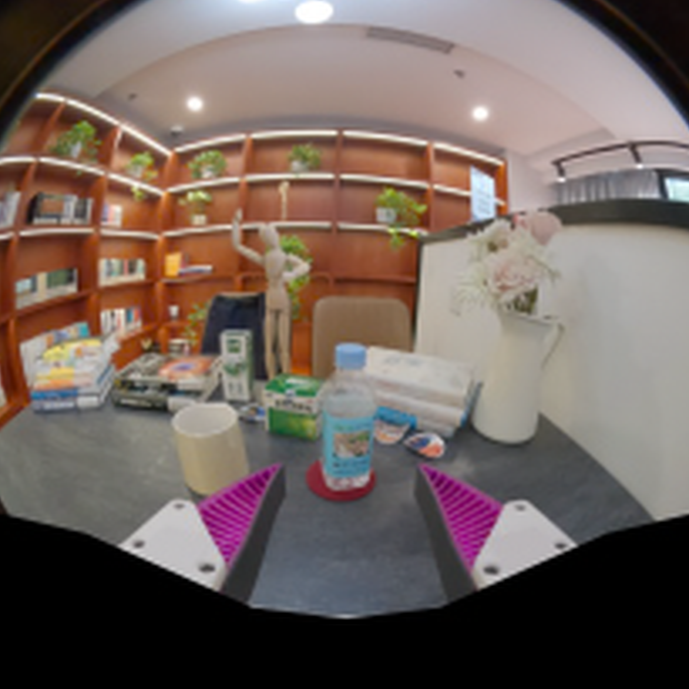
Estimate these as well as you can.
Operator: what is distance of point <331, 152> to the camera
(Unit: feet) Roughly is fine. Leave out the unit.
Robot: 7
Operator: am i right that point <435, 220> is further from camera than point <431, 270>
Robot: Yes.
Operator: Compare the depth of point <401, 287> and point <331, 331>. Which is farther?
Robot: point <401, 287>
Operator: Which of these is closer to the viewer: point <378, 300> or point <515, 468>?
Robot: point <515, 468>
